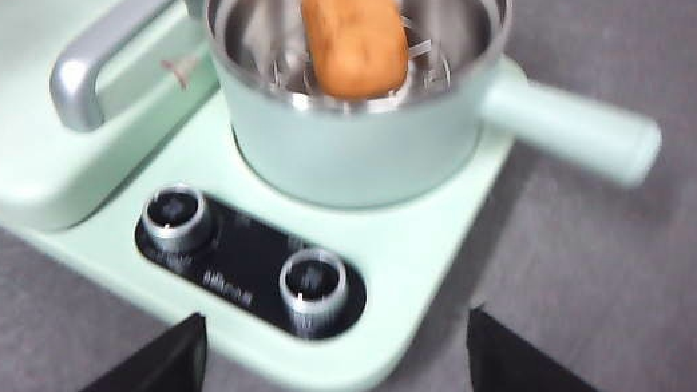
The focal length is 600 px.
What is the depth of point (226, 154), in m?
0.361
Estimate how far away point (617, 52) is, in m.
0.483
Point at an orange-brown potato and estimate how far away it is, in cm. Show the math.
Position in the image: (352, 18)
Edges: (308, 43), (400, 21)
Span in the image = √((400 - 308)² + (43 - 21)²) = 95 px
Physical span ≈ 5.1 cm
Depth = focal length × physical span / span in the image = 600 × 5.1 / 95 = 32.2 cm
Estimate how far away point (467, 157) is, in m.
0.350
